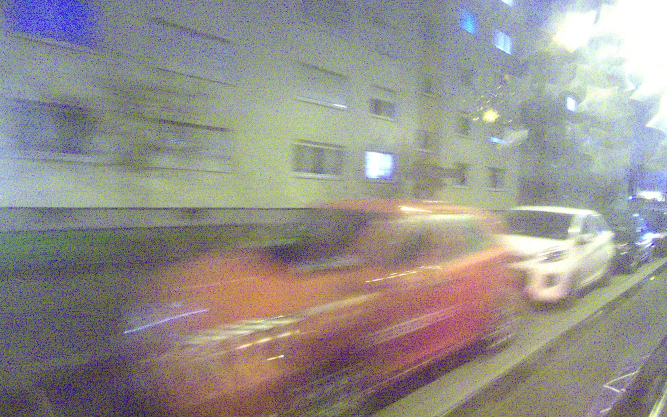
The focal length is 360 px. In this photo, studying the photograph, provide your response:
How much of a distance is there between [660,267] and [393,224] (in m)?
10.6

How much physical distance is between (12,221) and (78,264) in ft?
14.4

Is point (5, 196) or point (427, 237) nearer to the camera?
point (427, 237)

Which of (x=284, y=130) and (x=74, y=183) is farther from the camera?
(x=284, y=130)

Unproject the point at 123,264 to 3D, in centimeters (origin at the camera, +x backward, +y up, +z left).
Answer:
(-638, -96, 376)

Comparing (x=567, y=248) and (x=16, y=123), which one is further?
(x=16, y=123)

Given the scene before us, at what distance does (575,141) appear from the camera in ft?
120

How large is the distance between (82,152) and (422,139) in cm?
1498

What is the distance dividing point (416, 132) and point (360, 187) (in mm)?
6853

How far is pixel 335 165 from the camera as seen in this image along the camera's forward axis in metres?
15.2

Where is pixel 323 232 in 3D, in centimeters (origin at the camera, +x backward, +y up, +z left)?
(-324, -21, 9)

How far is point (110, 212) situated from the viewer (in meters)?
9.86

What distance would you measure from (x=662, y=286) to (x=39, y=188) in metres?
13.9

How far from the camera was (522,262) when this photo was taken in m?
5.50

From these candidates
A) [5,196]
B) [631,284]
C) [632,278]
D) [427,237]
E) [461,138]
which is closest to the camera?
[427,237]

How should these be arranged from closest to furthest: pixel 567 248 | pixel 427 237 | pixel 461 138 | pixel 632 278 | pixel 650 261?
pixel 427 237 < pixel 567 248 < pixel 632 278 < pixel 650 261 < pixel 461 138

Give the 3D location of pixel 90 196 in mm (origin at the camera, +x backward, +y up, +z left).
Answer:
(-9465, 296, 6473)

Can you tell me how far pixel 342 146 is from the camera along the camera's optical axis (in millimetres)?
14959

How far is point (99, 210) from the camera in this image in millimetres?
9672

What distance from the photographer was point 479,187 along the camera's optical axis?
21229 millimetres

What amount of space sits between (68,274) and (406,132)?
1447cm

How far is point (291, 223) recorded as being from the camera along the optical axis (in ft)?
11.5

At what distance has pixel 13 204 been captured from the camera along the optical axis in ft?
27.9
